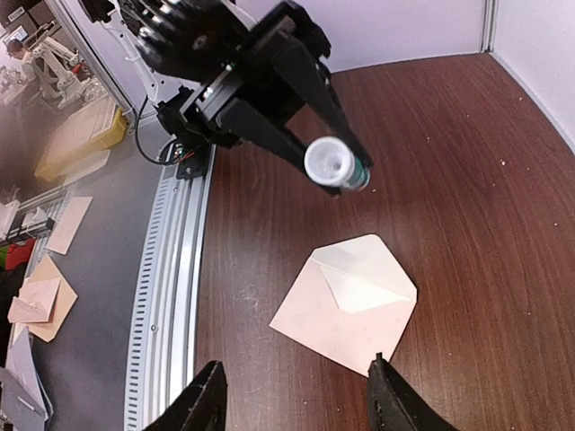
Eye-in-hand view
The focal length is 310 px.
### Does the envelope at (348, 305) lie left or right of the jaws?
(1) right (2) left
(1) right

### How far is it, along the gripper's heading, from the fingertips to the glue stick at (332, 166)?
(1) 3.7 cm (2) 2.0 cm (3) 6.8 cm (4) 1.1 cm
(3) 6.8 cm

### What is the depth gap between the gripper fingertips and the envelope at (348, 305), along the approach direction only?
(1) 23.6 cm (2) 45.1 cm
(1) 23.6 cm

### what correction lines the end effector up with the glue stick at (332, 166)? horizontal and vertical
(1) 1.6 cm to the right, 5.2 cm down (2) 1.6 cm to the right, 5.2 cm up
(2) 1.6 cm to the right, 5.2 cm up

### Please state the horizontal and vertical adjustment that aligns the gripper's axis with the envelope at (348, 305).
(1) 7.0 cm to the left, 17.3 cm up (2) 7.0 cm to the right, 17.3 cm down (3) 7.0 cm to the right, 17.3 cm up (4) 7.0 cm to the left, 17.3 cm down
(2) 7.0 cm to the right, 17.3 cm down

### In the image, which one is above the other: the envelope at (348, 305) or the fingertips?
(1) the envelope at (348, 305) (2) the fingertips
(1) the envelope at (348, 305)

